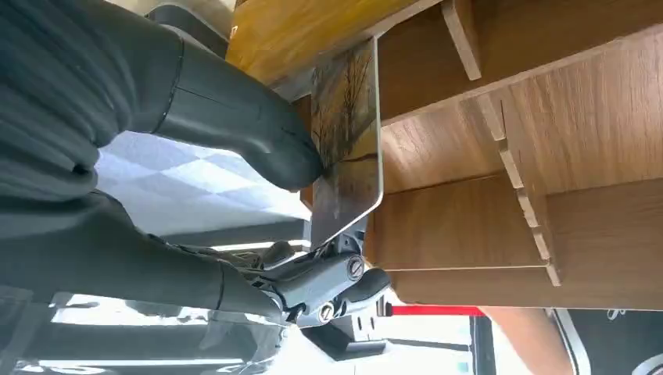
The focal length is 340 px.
pixel column 646, row 65 or pixel column 442, row 198 in front = pixel column 646, row 65
farther one between pixel column 647, row 116 and pixel column 565, row 295 = pixel column 565, row 295
pixel column 546, row 111 distance to camera = 15.3 cm
pixel column 477, row 202 distance from lens = 19.1 cm
camera-to-pixel column 424, row 285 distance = 21.7 cm
pixel column 442, row 198 ↔ pixel column 424, row 285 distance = 5.8 cm
